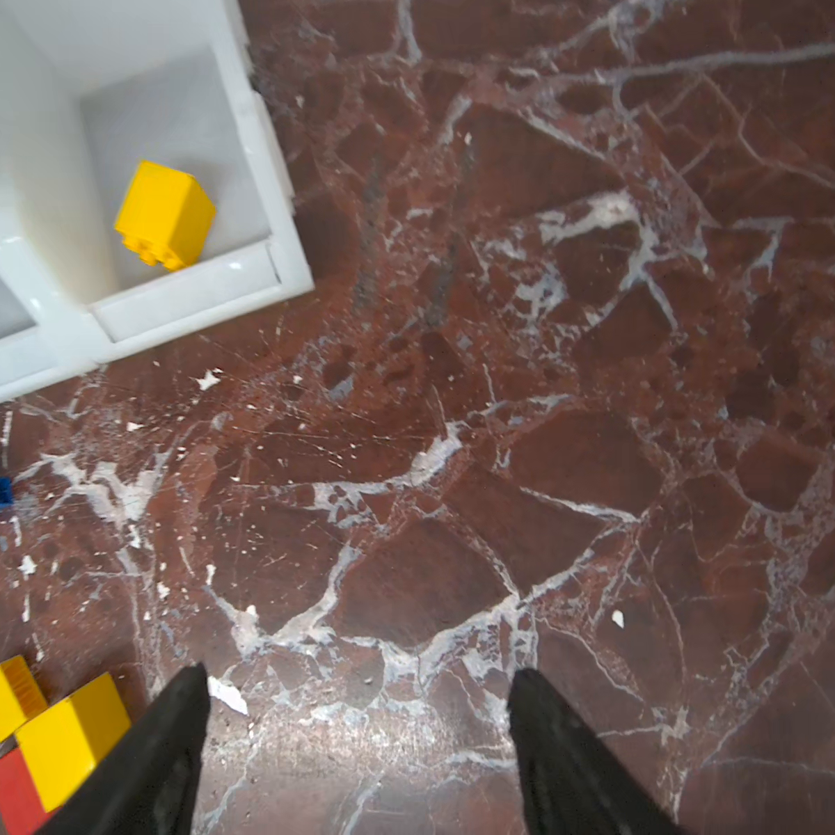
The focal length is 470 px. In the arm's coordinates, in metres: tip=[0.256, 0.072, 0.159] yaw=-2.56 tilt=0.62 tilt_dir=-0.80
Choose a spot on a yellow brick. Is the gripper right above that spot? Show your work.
Yellow brick: pixel (65, 740)
Where the gripper would land: (387, 566)
Gap right in the picture ≈ -0.153 m
Gap up in the picture ≈ -0.072 m
Picture right, in the arm's axes = (cos(yaw), sin(yaw)) = (cos(-2.56), sin(-2.56)) = (-0.836, -0.549)
Picture up, in the arm's axes = (-sin(yaw), cos(yaw)) = (0.549, -0.836)
Move = gap right * picture right + gap up * picture up = -0.153 * (-0.836, -0.549) + (-0.072) * (0.549, -0.836) = (0.088, 0.144) m
Goal = tip + move = (0.256, 0.072) + (0.088, 0.144) = (0.344, 0.216) m
Distance to move = sqrt(0.088^2 + 0.144^2) = 0.169 m
Lined up (within 0.02 m)? 0.169 >= 0.02, so no
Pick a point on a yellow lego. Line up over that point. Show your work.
Yellow lego: pixel (168, 213)
Where the gripper would land: (387, 566)
Gap right in the picture ≈ -0.109 m
Gap up in the picture ≈ 0.171 m
Picture right, in the arm's axes = (cos(yaw), sin(yaw)) = (cos(-2.56), sin(-2.56)) = (-0.836, -0.549)
Picture up, in the arm's axes = (-sin(yaw), cos(yaw)) = (0.549, -0.836)
Move = gap right * picture right + gap up * picture up = -0.109 * (-0.836, -0.549) + 0.171 * (0.549, -0.836) = (0.185, -0.083) m
Goal = tip + move = (0.256, 0.072) + (0.185, -0.083) = (0.441, -0.011) m
Distance to move = sqrt(0.185^2 + (-0.083)^2) = 0.203 m
Lined up to begin with (within 0.02 m)? 0.203 >= 0.02, so no
